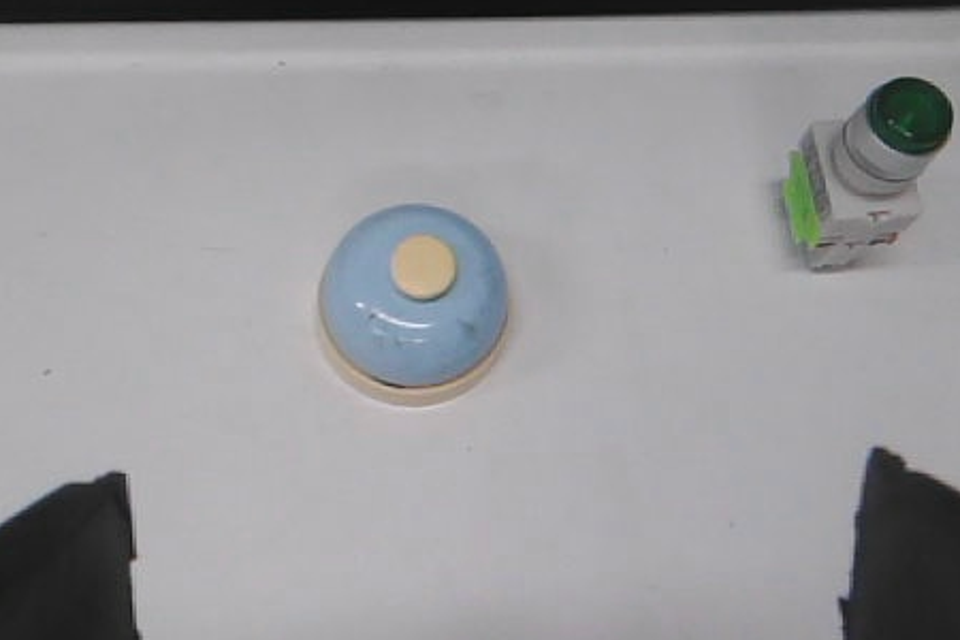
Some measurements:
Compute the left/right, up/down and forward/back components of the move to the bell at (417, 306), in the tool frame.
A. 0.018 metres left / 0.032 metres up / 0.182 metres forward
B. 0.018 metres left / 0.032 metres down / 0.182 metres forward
B. 0.018 metres left / 0.032 metres down / 0.182 metres forward
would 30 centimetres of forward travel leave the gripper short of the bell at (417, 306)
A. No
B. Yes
A. No
